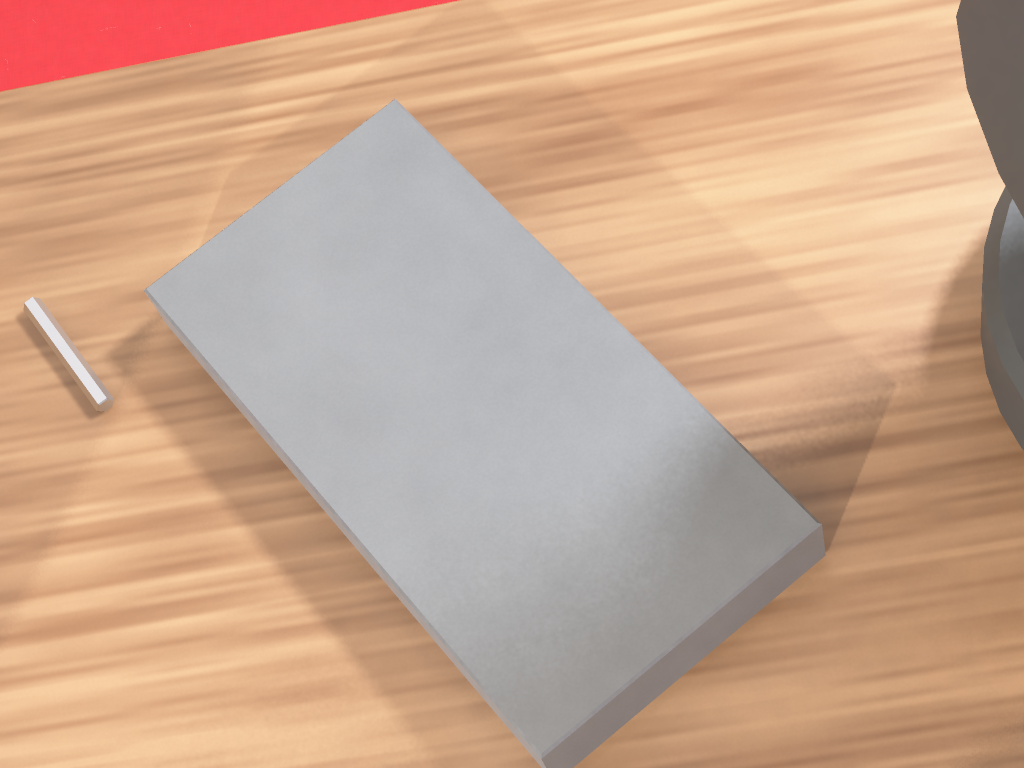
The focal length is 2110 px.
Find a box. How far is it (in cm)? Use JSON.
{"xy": [487, 435], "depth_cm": 55.7}
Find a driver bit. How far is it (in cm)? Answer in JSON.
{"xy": [68, 354], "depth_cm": 61.3}
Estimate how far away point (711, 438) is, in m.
0.545
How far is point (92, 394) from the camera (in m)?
0.605
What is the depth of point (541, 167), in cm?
61.9
